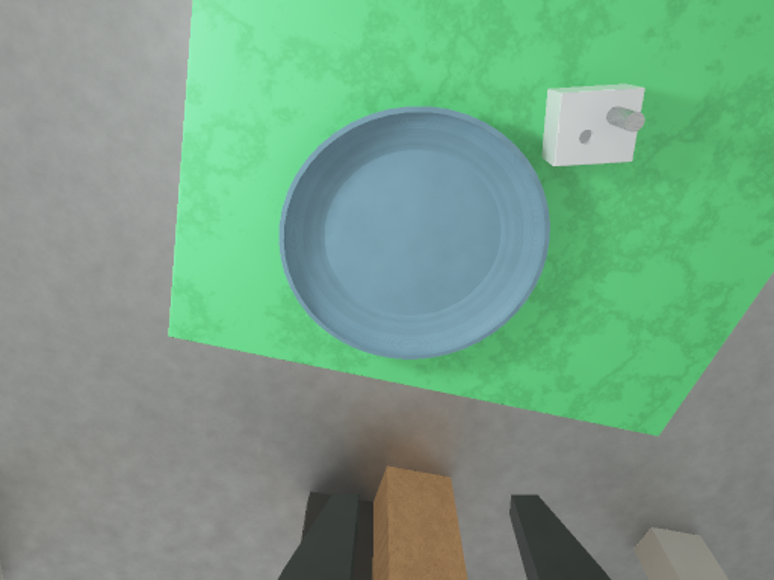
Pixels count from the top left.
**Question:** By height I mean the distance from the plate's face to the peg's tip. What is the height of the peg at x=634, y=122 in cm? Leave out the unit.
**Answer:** 3.2

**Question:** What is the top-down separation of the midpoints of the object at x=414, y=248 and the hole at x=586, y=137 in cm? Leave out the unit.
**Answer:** 16.4

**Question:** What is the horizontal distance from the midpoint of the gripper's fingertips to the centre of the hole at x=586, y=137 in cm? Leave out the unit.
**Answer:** 15.5

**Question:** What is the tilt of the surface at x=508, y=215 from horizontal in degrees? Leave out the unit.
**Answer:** 22

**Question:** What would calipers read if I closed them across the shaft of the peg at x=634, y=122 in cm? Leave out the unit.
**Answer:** 1.4

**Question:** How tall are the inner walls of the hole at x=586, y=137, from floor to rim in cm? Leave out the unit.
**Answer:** 0.6

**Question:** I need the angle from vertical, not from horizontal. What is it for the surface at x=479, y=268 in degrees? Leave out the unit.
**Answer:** 90

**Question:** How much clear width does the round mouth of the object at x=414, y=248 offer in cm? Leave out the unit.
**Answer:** 23.0

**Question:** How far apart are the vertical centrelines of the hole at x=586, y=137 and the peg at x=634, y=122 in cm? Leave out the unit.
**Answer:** 2.5

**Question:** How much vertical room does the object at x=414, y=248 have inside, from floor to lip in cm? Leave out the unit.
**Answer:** 2.2

